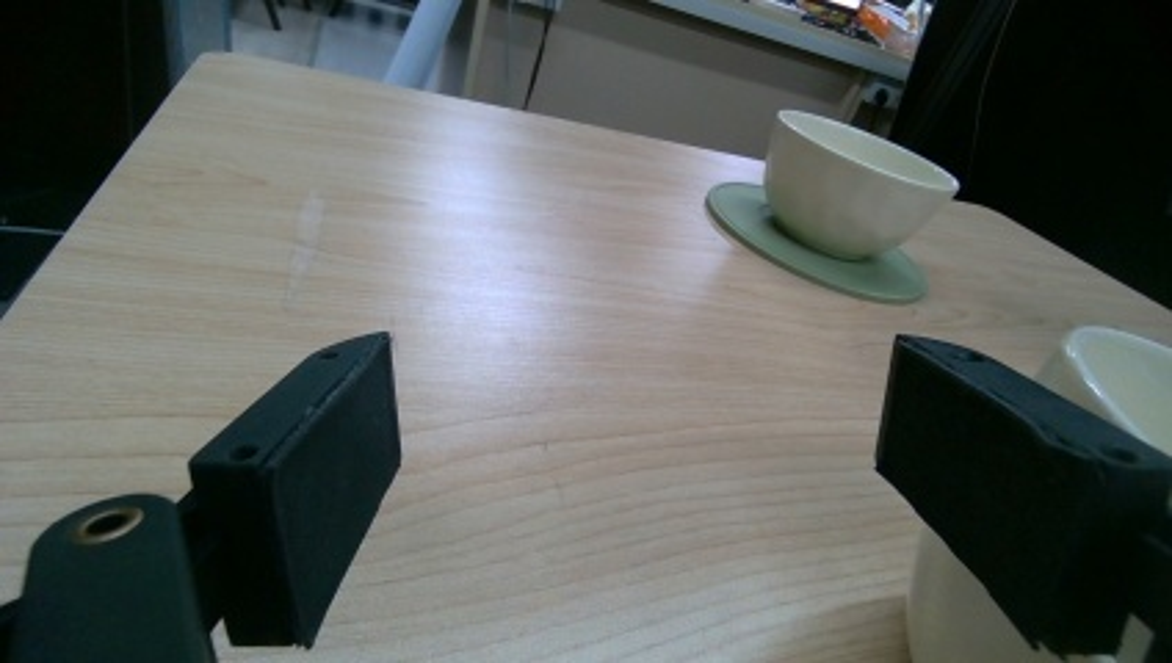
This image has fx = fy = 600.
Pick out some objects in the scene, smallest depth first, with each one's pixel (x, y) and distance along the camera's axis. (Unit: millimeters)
- white bowl: [844, 191], 344 mm
- green coaster: [742, 211], 412 mm

